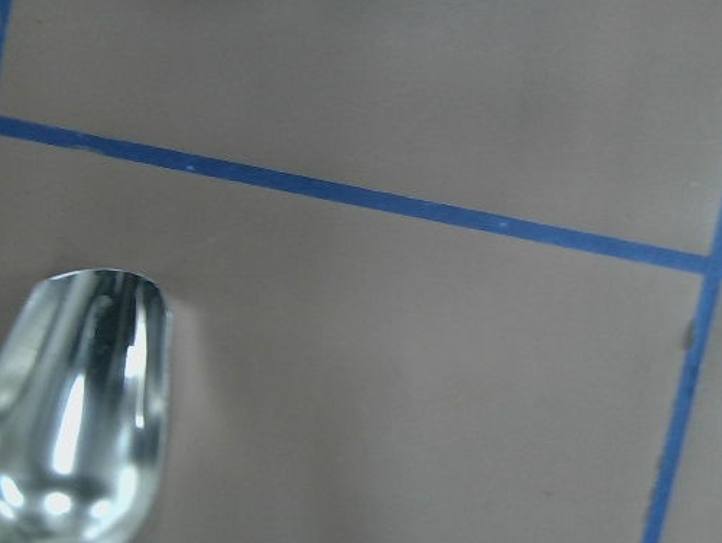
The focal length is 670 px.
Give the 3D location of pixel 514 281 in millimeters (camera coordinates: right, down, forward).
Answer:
(83, 5, 358)

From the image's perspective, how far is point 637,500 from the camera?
36.3 cm

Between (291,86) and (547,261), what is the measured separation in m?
0.166

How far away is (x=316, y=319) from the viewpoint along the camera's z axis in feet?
1.188

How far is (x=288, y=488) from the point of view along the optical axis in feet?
1.206

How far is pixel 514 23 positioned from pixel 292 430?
0.248 metres

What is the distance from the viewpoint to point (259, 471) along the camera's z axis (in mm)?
367

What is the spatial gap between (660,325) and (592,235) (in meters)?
0.062

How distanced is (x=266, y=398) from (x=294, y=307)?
0.052 m

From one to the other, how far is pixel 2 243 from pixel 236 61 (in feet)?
0.518

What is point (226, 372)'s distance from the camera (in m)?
0.365

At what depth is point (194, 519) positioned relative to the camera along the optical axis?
37.0 cm

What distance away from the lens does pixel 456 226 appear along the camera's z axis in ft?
1.173

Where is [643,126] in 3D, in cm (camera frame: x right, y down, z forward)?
(15.1, -7.8, 35.2)

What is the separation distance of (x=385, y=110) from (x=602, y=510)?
0.248 metres

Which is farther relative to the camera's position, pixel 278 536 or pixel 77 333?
pixel 278 536

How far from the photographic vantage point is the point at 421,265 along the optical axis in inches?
14.14

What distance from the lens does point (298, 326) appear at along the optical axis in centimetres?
36.3

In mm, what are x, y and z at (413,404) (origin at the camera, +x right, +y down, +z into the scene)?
(28, 72, 363)
